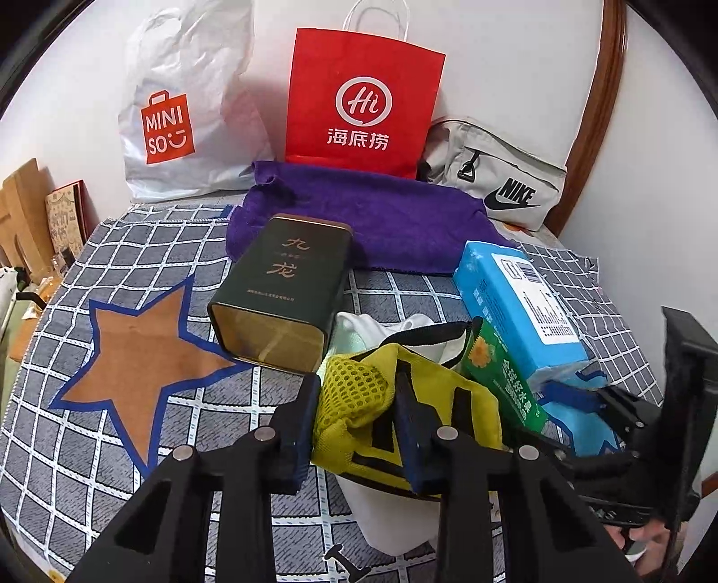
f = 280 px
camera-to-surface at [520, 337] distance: 19 cm
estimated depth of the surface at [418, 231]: 36 cm
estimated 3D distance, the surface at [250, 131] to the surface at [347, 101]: 15 cm
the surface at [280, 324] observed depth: 16 cm
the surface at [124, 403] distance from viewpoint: 15 cm
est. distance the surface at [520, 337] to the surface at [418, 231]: 22 cm
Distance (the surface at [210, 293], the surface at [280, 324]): 12 cm
